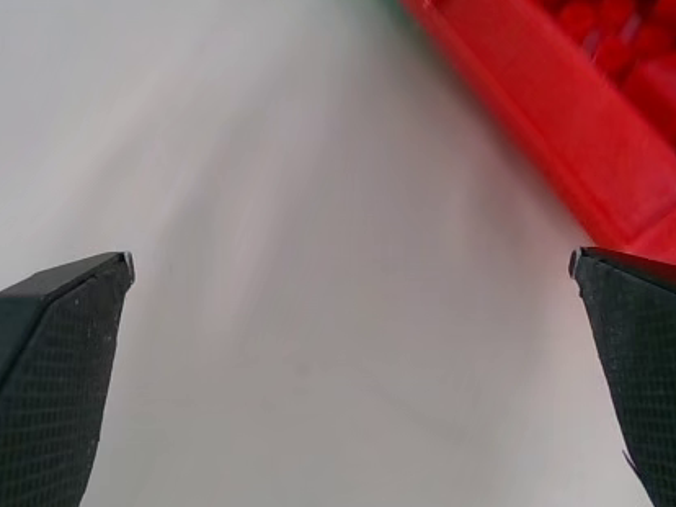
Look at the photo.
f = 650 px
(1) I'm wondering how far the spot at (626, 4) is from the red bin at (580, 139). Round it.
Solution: My estimate is 5 centimetres.
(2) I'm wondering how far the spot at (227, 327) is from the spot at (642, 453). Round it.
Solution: My estimate is 11 centimetres.
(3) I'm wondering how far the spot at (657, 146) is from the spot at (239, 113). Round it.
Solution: My estimate is 12 centimetres.
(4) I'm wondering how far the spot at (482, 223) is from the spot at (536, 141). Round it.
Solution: My estimate is 3 centimetres.
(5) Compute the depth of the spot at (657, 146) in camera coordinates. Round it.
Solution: It's roughly 16 centimetres from the lens.
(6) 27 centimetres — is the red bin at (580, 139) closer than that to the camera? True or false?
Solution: True
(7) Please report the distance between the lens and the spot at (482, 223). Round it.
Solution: I'd say 19 centimetres.
